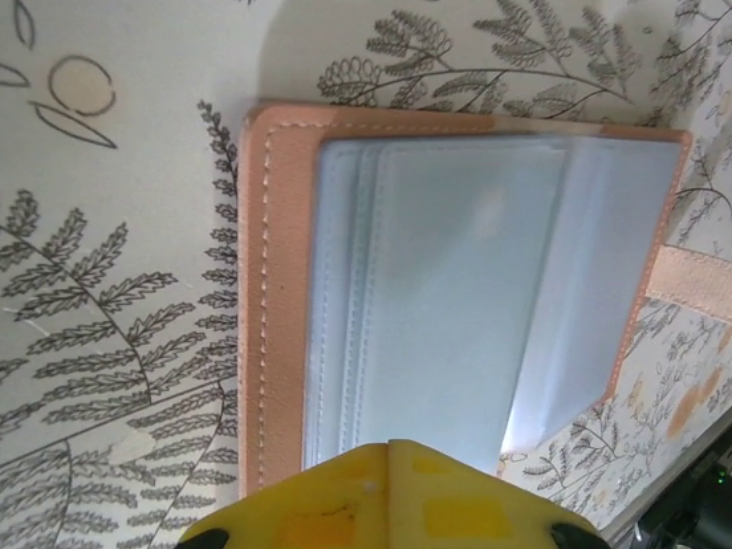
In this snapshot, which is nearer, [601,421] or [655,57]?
[655,57]

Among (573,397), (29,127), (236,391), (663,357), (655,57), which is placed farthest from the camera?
(663,357)

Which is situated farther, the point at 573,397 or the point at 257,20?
the point at 573,397

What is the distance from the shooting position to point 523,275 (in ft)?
0.41

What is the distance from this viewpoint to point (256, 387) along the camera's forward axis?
94 mm

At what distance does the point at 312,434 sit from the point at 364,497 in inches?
1.28

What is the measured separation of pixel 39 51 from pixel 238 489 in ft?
0.28

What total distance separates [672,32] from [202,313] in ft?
0.52

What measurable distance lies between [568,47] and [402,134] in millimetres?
60

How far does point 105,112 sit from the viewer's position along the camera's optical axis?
0.07 m

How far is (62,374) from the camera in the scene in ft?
0.26

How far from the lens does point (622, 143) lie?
13.9cm

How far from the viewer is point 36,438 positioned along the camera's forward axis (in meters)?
0.08

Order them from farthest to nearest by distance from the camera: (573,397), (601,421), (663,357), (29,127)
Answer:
(663,357)
(601,421)
(573,397)
(29,127)

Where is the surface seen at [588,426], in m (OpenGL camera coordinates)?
(0.098, -0.067, -0.223)

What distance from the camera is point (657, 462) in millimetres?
325

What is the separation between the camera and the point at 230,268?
89mm

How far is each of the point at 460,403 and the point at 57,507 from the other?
0.277ft

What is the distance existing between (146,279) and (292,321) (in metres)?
0.03

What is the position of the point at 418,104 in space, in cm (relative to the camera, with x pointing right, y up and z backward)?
(1.0, 3.3, -10.1)

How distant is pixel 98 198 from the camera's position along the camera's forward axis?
2.85 inches

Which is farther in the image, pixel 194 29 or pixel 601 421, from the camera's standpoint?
pixel 601 421

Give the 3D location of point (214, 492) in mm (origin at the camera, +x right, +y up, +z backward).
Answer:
(-30, -44, -104)
